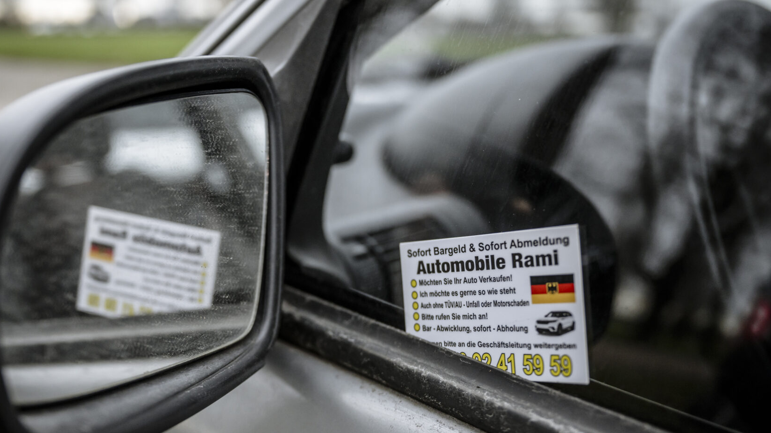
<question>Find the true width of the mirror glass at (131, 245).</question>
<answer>About 14 centimetres across.</answer>
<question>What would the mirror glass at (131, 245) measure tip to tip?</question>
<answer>About 19 centimetres.</answer>
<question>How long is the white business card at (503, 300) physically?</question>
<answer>8 centimetres, roughly.</answer>
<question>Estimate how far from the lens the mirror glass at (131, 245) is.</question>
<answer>Around 44 centimetres.</answer>
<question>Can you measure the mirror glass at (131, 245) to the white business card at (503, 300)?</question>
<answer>About 19 centimetres.</answer>
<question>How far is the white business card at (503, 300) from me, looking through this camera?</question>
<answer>I'd say 37 centimetres.</answer>
